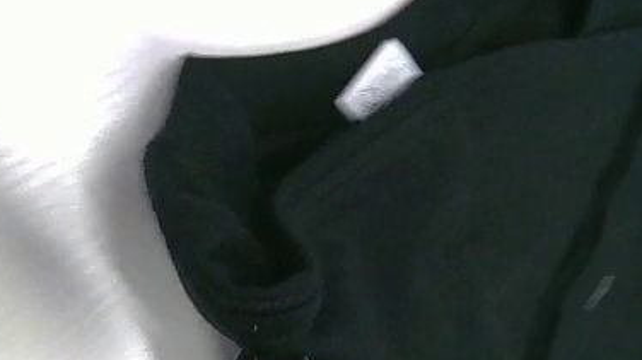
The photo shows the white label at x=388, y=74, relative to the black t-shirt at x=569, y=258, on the left.
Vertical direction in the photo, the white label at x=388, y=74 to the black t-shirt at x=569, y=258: down.
